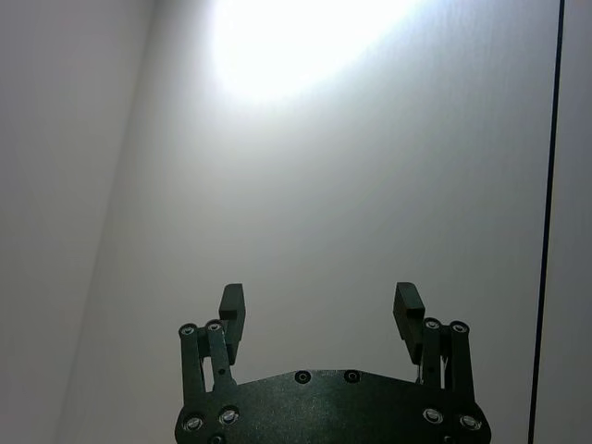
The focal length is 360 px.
Q: How far does pixel (x=141, y=160) sit from the bare wall located at (x=107, y=182)?
A: 117 millimetres
Q: How far does pixel (x=128, y=164) sit from pixel (x=82, y=80)?
A: 206 millimetres
Q: How far does pixel (x=566, y=272) sit from pixel (x=403, y=301)?
A: 294 millimetres
Q: How far does pixel (x=177, y=282) sit from pixel (x=548, y=388)?
A: 605 millimetres
